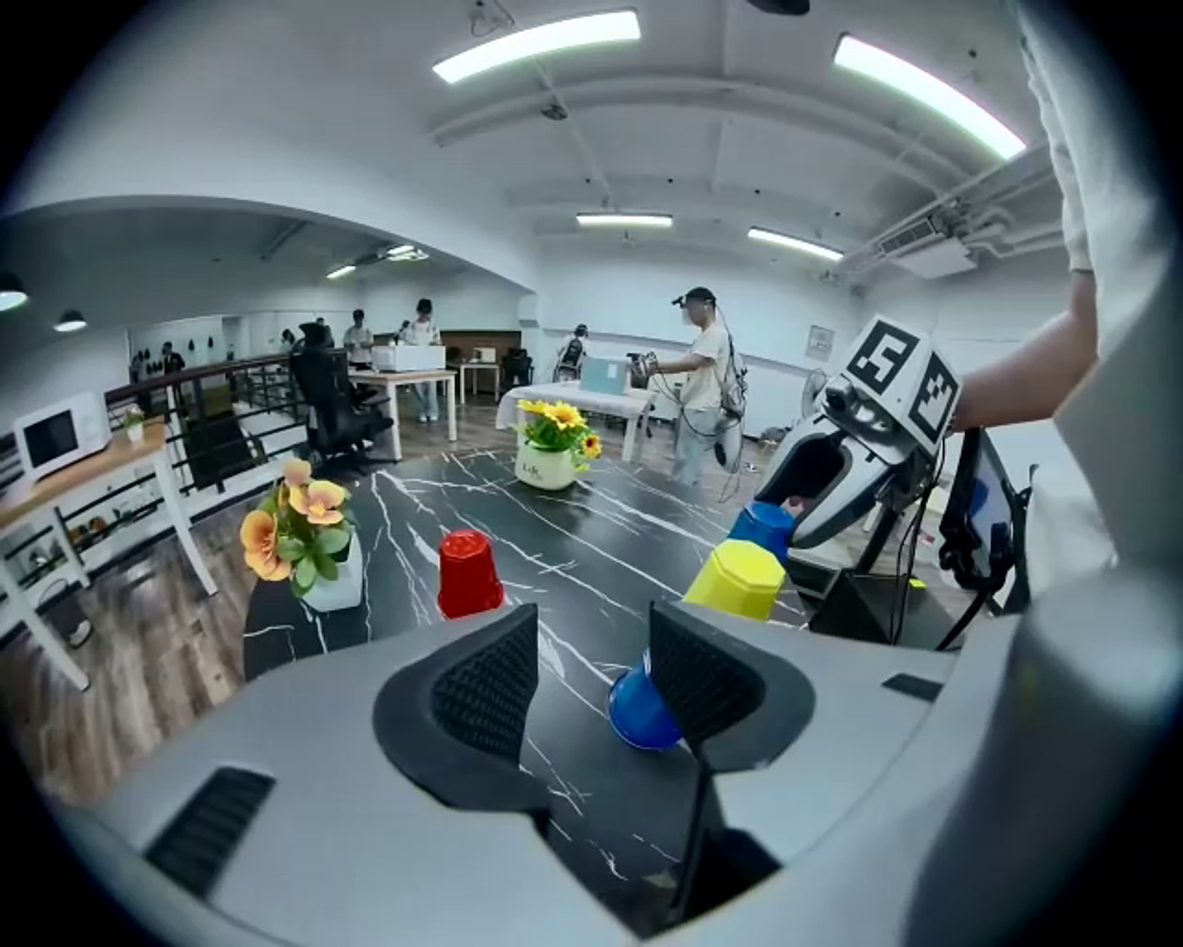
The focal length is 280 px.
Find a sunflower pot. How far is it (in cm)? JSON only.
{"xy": [540, 468], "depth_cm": 54.6}
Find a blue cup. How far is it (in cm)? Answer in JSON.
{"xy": [762, 524], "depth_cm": 20.4}
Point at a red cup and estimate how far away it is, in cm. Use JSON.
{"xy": [470, 587], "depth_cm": 25.2}
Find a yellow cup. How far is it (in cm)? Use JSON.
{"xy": [742, 579], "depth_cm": 14.5}
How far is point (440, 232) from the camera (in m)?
2.440
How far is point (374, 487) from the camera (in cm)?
46.5
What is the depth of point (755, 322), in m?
3.955
